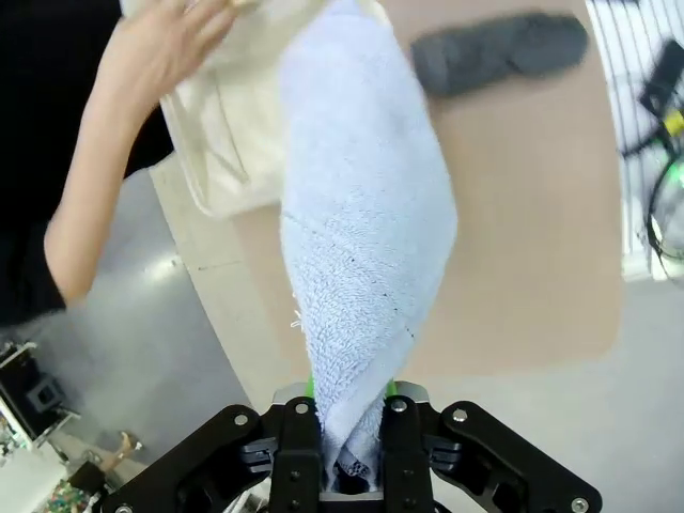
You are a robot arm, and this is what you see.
<question>Distance of the point at (508,200) from camera < 90 centimetres? (yes/no)</question>
<answer>Yes</answer>
<question>Hey, which is nearer the camera, the point at (93,179) or the point at (554,273)?</question>
<answer>The point at (93,179)</answer>
<question>Which one is deeper in the image, the point at (57,460) or the point at (273,61)?</question>
<answer>The point at (57,460)</answer>
<question>Report the depth value at the point at (615,179). A rough figure will do. Spell it out.</question>
<answer>Forty-two centimetres</answer>
<question>what is distance of the point at (637,399) to the camera
A rough figure will do. Spell it out.</question>
<answer>One hundred twenty-seven centimetres</answer>
